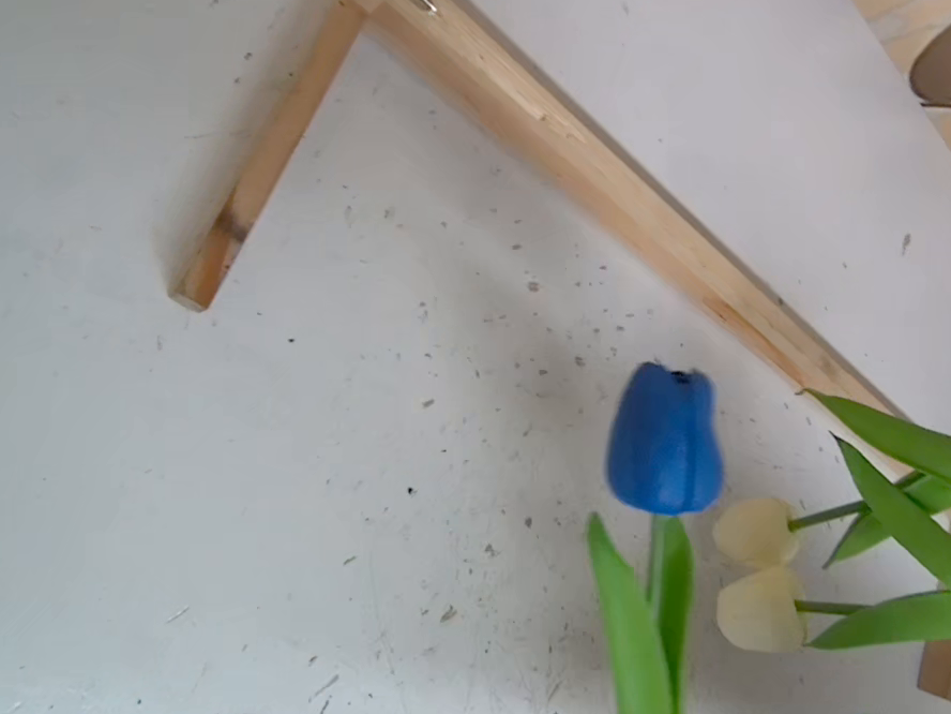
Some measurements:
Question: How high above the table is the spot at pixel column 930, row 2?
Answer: approximately 33mm

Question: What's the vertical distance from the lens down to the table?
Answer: approximately 294mm

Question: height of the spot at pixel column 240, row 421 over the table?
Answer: approximately 0mm

